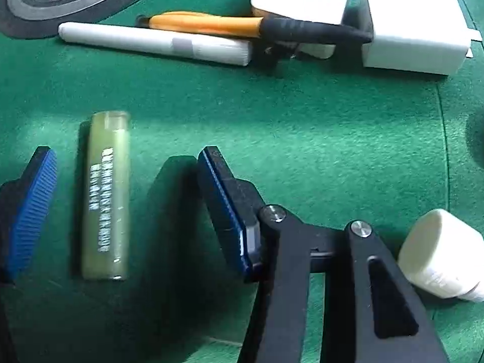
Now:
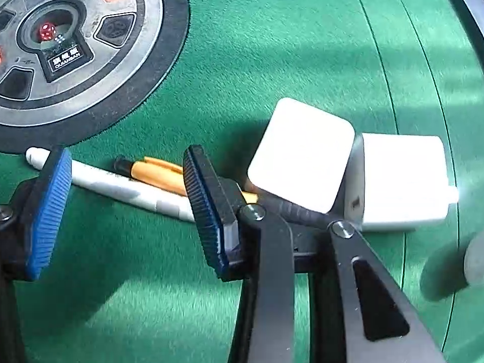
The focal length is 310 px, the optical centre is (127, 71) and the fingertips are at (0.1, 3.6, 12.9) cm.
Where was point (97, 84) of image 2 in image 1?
out of view
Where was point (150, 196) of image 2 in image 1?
[165, 39]
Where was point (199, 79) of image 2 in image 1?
out of view
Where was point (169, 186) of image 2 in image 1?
[184, 26]
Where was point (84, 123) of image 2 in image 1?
[113, 3]
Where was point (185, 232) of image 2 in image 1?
[199, 71]
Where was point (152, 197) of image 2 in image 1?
[167, 39]
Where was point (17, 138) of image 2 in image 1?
[54, 25]
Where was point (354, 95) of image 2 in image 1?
out of view
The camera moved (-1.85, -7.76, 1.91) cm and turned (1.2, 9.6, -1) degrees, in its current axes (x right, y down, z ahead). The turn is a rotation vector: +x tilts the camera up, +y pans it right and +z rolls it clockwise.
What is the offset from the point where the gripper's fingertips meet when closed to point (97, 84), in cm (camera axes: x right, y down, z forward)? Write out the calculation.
Match in image 1: out of view, so can't triangulate
Depth ≈ 21.1 cm
Right of the camera = (x - centre x) × depth / focal length = (97 - 127) × 21.1 / 310 = -2.0 cm
Down from the camera = (y - centre y) × depth / focal length = (84 - 71) × 21.1 / 310 = 0.9 cm
Offset = (right, down, depth) - fingertips = (-2.0, 0.9, 21.1) - (0.1, 3.6, 12.9) = (-2.1, -2.7, 8.2) cm
Between the fingers? no
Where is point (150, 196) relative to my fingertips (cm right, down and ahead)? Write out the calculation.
Match in image 1: (165, 39)
Lens distortion: small
Without the rotation = (165, 39) rotated by (-1.2, -9.6, 1) degrees = (113, 46)
Disparity in y = 46 - 196 = -150 px
Pixels from centre = 46 - 71 = -25 px
Depth = (focal length × move down - pixels from centre × move ahead) / disparity = (310 × (-7.76) - (-25) × 1.91) / (-150) = (-2405.6 - (-47.75)) / (-150) = -2357.85 / (-150) = 15.7 cm
Right of the camera ≈ 1.2 cm
Down from the camera ≈ 6.8 cm
Offset = (right, down, depth) - fingertips = (1.2, 6.8, 15.7) - (0.1, 3.6, 12.9) = (1.1, 3.2, 2.8) cm
Between the fingers? no
